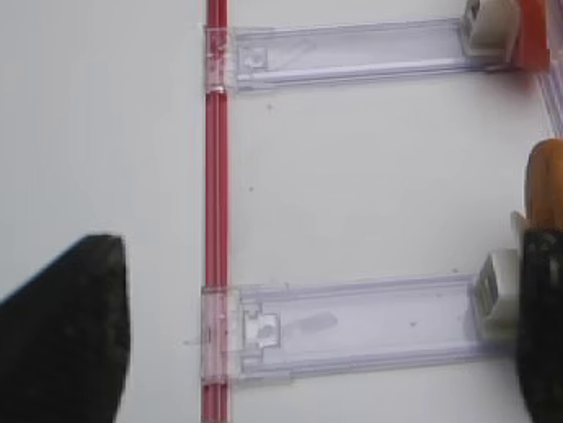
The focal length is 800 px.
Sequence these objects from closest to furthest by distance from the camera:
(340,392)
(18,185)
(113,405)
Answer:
(113,405)
(340,392)
(18,185)

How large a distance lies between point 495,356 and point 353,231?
0.08 metres

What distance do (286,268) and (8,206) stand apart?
0.431 ft

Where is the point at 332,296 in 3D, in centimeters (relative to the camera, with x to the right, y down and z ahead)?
(2.2, 3.6, 34.7)

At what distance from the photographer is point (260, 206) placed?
0.37 metres

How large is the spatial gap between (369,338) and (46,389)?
0.836 feet

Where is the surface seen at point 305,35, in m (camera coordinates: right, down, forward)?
(0.013, -0.092, 0.409)

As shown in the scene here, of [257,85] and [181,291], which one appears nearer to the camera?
[181,291]

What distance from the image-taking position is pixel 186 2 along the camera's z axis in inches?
16.68

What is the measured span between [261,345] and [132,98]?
14.1 centimetres

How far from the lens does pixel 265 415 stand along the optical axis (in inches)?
12.94

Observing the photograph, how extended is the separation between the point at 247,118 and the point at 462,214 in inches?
4.44

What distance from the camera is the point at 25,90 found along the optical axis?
15.90 inches

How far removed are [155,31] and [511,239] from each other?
20.8cm

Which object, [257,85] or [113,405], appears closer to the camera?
[113,405]

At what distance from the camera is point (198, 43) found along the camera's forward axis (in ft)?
1.35

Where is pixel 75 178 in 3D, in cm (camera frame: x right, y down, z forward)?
(-9.6, -1.6, 38.0)

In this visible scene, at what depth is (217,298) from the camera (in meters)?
0.35

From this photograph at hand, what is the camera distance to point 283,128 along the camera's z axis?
15.18 inches

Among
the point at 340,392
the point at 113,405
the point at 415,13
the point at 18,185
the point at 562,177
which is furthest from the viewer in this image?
the point at 415,13

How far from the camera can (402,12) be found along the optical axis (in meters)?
0.41

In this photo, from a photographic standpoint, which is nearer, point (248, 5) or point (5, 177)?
point (5, 177)

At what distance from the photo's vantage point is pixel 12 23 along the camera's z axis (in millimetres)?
424
